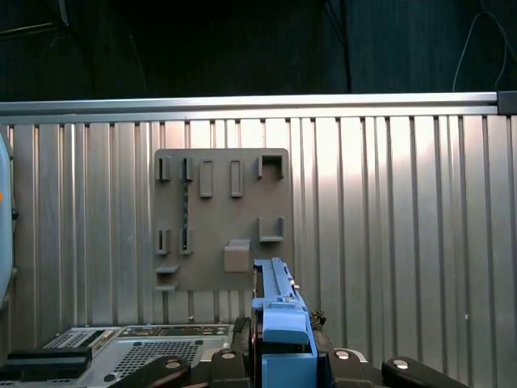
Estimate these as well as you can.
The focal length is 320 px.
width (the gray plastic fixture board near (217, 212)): 21.1 cm
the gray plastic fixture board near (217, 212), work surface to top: 14.6 cm
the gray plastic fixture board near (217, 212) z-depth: 49.0 cm
